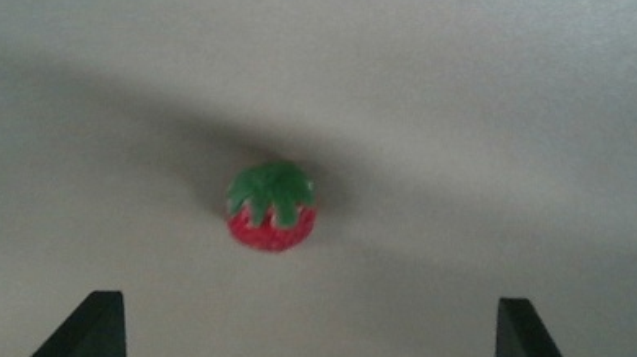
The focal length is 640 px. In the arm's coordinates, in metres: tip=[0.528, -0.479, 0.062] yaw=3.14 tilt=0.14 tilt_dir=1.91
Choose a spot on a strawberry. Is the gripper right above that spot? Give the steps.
Strawberry: at (271, 207)
Where the gripper would land: (313, 221)
Gap right in the picture: about -0.012 m
Gap up in the picture: about 0.016 m
Picture right, in the arm's axes = (cos(yaw), sin(yaw)) = (cos(3.14), sin(3.14)) = (-1.000, 0.002)
Picture up, in the arm's axes = (-sin(yaw), cos(yaw)) = (-0.002, -1.000)
Move = gap right * picture right + gap up * picture up = -0.012 * (-1.000, 0.002) + 0.016 * (-0.002, -1.000) = (0.012, -0.016) m
Goal = tip + move = (0.528, -0.479) + (0.012, -0.016) = (0.540, -0.495) m
Length of the move = sqrt(0.012^2 + (-0.016)^2) = 0.02000 m
Lined up (within 0.02 m)? 0.02000 >= 0.02, so no
